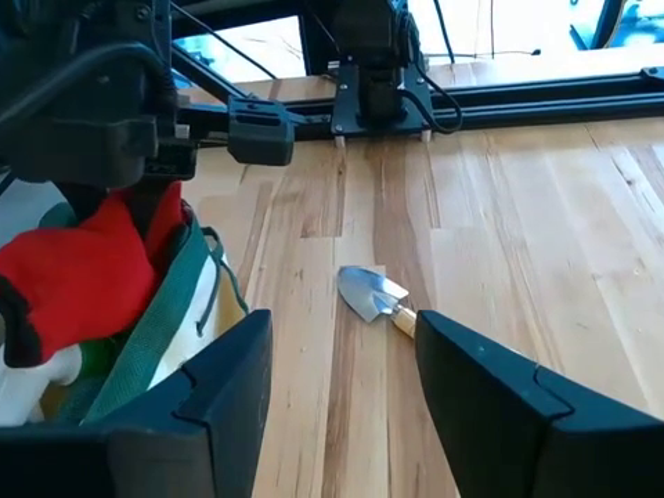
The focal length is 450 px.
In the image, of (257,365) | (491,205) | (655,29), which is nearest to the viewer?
(257,365)

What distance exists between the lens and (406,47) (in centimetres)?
50.1

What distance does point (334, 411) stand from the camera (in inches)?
13.24

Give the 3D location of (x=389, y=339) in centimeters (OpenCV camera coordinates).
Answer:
(4.7, 7.5, 37.4)

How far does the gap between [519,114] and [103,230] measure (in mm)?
500

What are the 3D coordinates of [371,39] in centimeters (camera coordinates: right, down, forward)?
(4.2, -22.5, 48.3)

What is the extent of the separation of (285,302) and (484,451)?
1.130 ft

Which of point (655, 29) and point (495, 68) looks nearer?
point (495, 68)

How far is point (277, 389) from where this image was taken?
13.91 inches

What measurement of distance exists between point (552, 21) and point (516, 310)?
2.916 meters

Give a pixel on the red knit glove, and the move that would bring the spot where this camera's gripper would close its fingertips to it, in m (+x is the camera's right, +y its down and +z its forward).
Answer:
[80,278], offset (-0.127, -0.004, 0.100)

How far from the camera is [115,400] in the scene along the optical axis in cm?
21.9

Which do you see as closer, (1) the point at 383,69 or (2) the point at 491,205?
(2) the point at 491,205

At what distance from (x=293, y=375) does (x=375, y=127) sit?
1.088 ft

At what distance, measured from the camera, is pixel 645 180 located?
0.470 meters

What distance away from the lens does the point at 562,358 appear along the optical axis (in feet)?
1.136

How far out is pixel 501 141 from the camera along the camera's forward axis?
0.542m

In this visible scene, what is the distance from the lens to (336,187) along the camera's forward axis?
0.520 metres
